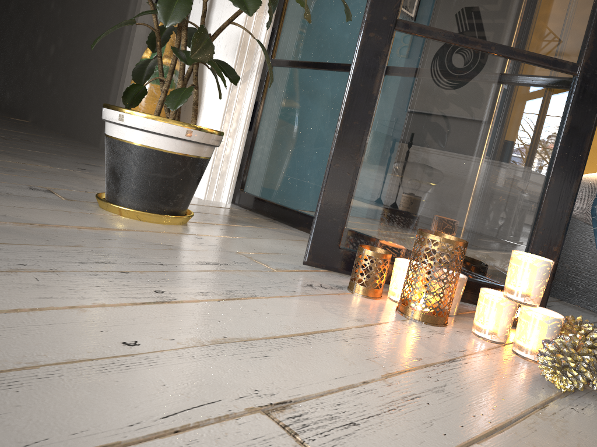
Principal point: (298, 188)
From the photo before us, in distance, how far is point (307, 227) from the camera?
6.38 ft

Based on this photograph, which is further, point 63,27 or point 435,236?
point 63,27

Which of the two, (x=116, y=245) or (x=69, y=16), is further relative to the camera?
(x=69, y=16)

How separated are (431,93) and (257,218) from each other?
939 millimetres

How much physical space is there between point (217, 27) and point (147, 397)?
196 centimetres

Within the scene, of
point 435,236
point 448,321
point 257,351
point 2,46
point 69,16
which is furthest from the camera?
point 2,46

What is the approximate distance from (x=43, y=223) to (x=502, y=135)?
3.69 ft

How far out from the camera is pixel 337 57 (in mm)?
1955

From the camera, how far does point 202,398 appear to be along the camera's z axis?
0.56 meters

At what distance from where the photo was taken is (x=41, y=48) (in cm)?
448

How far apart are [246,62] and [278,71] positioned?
14cm

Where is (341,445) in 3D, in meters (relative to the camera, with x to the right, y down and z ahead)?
(0.05, 0.27, 0.55)

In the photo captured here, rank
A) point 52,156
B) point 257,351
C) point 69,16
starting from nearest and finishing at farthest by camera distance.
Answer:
point 257,351, point 52,156, point 69,16

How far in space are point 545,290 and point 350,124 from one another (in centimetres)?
67

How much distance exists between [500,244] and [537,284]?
0.33 metres

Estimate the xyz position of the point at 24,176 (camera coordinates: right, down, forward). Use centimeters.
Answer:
(-90, -4, 169)

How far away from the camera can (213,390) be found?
589 mm

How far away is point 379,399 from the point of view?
2.22 feet

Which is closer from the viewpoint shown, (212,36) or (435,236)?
(435,236)

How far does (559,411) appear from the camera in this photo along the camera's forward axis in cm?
79

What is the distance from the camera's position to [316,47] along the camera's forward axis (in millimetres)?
2039

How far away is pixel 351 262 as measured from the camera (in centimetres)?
133

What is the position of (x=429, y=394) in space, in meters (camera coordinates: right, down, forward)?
(0.19, 0.29, 0.73)
